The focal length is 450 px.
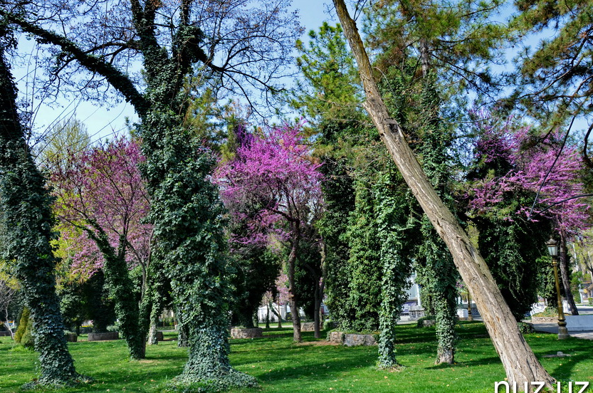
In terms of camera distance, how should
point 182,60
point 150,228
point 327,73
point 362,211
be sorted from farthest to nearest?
point 327,73, point 150,228, point 362,211, point 182,60

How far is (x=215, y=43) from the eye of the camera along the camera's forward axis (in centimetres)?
1172

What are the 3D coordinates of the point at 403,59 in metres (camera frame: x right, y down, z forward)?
(3.12, -4.01, 13.16)

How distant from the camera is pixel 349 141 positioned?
50.3 ft

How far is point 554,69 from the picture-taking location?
11496 millimetres

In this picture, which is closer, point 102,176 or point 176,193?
point 176,193

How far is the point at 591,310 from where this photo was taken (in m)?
35.8

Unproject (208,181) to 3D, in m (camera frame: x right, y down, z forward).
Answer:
(-1.96, -0.33, 9.95)

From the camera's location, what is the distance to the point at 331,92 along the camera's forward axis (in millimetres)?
18413

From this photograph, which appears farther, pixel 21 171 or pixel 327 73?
pixel 327 73

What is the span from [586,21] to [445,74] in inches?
140

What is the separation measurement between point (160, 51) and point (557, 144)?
43.5ft

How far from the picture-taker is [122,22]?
1191 centimetres

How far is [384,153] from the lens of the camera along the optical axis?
11.3 meters

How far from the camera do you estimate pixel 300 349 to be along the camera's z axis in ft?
52.7

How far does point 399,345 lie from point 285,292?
15.7 meters

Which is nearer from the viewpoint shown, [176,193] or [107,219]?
[176,193]

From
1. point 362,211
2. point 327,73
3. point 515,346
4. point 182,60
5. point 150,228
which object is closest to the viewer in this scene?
point 515,346

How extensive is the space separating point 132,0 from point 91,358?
11.6m

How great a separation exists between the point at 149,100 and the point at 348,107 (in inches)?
203

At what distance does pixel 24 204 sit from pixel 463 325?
23302mm

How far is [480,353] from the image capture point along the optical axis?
1309 cm

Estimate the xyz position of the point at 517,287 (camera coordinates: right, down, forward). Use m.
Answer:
(8.37, 3.48, 17.07)
